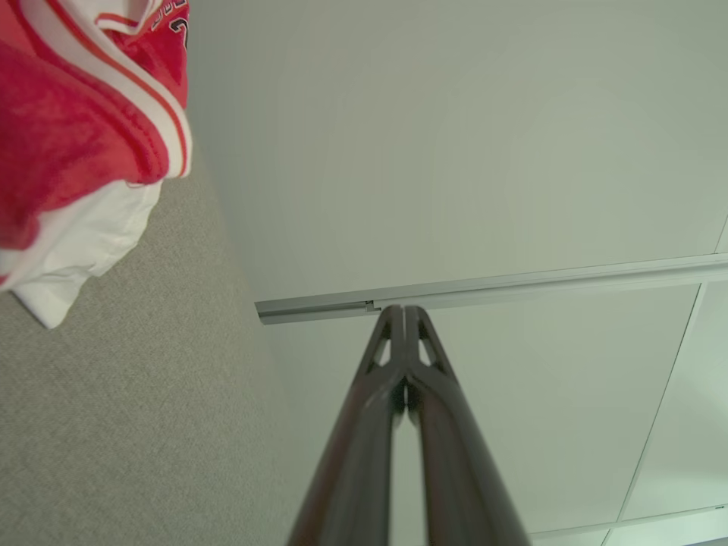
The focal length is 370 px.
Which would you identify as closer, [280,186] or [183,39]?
[183,39]

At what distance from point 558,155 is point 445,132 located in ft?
0.684

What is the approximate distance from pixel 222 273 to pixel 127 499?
0.208 meters

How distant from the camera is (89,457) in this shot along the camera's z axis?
18.7cm

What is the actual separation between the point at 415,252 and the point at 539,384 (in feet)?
1.626

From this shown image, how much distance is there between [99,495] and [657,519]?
1.770 m

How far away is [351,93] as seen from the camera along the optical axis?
0.600 m

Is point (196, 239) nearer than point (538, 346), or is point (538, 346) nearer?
point (196, 239)

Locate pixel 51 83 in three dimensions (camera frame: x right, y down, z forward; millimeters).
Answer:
(-76, -46, 97)

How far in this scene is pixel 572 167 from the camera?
0.636m

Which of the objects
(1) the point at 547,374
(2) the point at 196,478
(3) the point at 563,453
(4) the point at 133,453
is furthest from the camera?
(3) the point at 563,453

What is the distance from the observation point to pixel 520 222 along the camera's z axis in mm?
688

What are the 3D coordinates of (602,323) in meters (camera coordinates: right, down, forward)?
(0.554, 0.116, 0.797)

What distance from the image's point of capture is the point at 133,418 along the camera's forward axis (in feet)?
0.719

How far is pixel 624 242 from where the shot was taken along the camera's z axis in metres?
0.698

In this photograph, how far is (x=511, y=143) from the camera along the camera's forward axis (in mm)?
624

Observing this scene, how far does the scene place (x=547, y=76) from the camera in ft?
1.880

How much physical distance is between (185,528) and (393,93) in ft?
1.955

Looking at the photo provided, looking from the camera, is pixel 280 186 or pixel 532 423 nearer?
pixel 280 186

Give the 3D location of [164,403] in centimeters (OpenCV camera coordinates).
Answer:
(-12.7, 8.4, 24.9)

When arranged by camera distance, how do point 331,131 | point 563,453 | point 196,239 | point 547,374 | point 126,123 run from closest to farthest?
1. point 126,123
2. point 196,239
3. point 331,131
4. point 547,374
5. point 563,453

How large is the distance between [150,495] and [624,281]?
2.825 ft

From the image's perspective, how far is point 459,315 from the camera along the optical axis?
2.629ft
